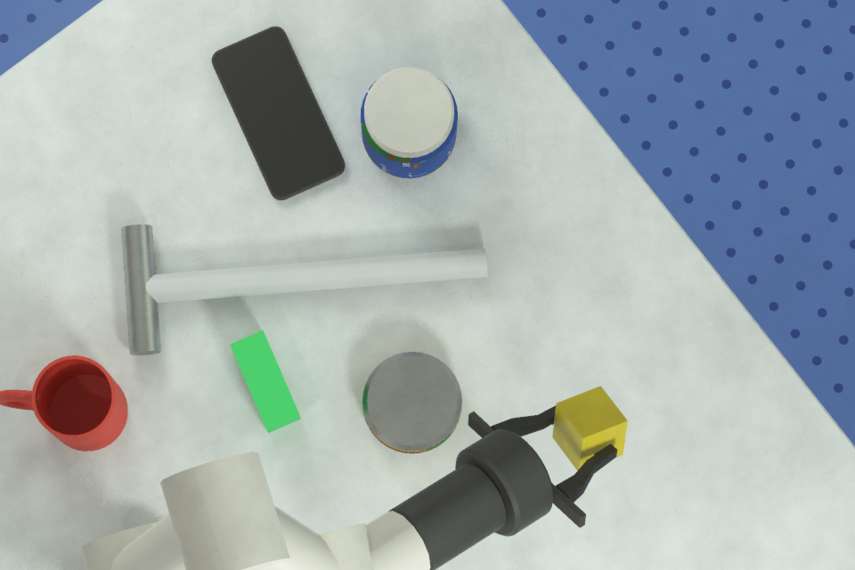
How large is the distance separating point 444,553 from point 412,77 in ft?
1.555

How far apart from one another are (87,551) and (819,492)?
630 millimetres

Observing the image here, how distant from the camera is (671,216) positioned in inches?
102.59

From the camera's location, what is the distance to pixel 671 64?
3456mm

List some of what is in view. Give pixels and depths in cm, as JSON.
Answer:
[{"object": "cube", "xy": [588, 426], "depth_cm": 231.0}, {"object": "mug", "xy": [75, 403], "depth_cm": 257.4}]

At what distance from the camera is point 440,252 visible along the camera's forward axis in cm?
258.1

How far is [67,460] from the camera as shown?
2.571 m

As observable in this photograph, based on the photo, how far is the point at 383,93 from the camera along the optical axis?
2521 mm

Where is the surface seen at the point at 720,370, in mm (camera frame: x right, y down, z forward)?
(253, 74, 2586)

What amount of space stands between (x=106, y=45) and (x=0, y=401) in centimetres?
34.1

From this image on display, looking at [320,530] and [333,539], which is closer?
[333,539]

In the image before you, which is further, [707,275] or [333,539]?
[707,275]

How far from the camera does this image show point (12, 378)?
8.468ft

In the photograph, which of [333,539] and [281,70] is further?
[281,70]

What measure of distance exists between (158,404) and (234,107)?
26.8 centimetres

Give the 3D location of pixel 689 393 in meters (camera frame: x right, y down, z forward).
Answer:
(0.227, 0.093, 2.583)

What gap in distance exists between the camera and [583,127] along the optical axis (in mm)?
2617

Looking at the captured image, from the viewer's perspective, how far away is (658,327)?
259.1cm
